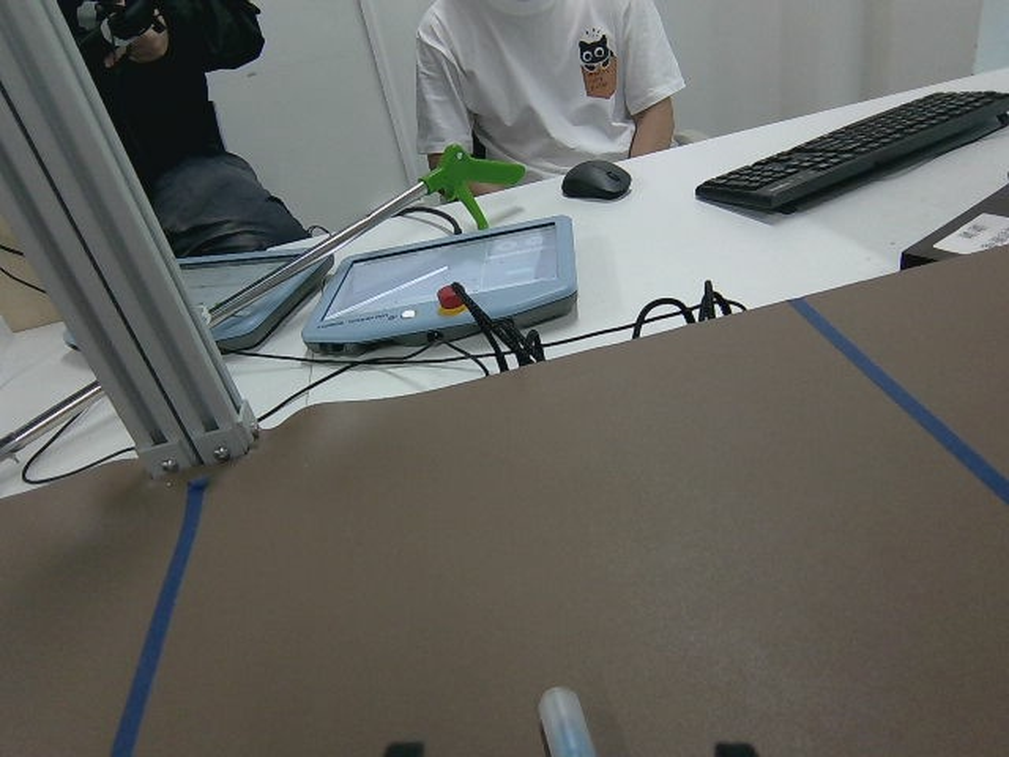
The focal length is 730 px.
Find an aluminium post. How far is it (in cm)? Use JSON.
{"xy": [111, 270], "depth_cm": 38.8}
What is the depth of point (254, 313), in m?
0.84
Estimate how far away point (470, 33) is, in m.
1.43
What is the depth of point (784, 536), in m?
0.33
